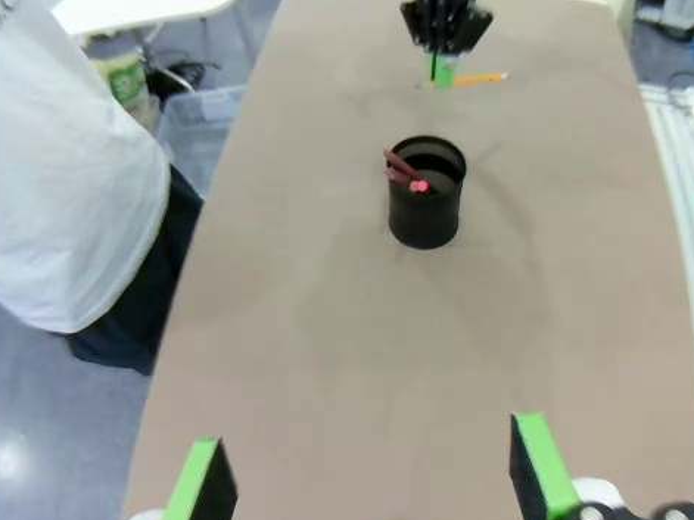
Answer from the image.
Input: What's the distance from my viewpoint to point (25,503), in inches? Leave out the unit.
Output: 53.8
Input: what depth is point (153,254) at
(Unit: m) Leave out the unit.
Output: 0.828
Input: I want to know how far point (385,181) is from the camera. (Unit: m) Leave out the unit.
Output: 0.653
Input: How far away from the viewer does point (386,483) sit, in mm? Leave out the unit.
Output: 471
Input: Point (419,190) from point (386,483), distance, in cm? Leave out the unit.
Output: 28.5
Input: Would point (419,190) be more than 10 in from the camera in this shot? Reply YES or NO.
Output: YES
